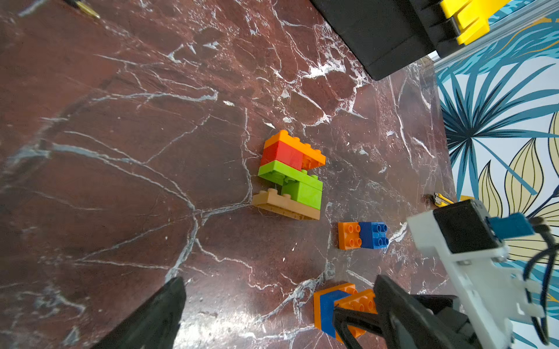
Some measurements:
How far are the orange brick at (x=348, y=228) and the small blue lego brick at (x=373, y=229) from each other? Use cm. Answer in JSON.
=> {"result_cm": 3.5}
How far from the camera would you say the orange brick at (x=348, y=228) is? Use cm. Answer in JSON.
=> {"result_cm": 25.0}
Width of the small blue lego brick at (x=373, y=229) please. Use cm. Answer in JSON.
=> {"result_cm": 3.6}
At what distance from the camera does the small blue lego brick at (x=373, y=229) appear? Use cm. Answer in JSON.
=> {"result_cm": 25.5}
